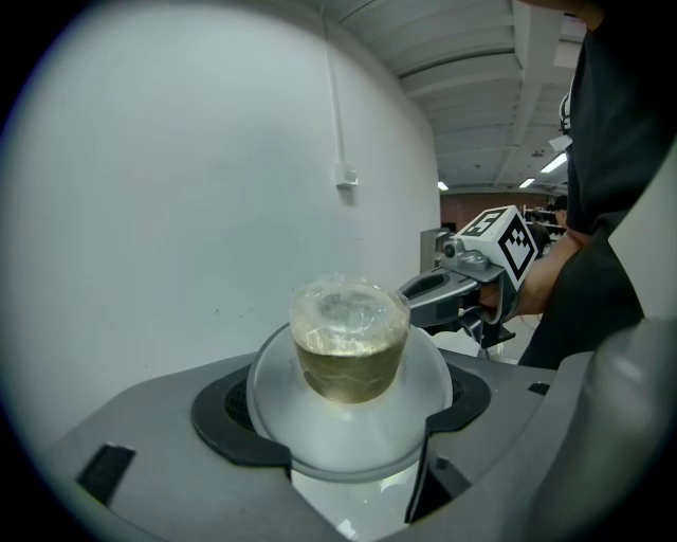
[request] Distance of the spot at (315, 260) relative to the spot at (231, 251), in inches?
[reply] 11 inches
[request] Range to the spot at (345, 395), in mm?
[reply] 69 millimetres
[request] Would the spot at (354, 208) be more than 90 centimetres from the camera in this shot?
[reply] no
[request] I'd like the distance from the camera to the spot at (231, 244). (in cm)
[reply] 35 centimetres
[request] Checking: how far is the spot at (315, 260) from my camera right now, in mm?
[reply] 556 millimetres
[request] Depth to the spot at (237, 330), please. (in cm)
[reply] 38 centimetres
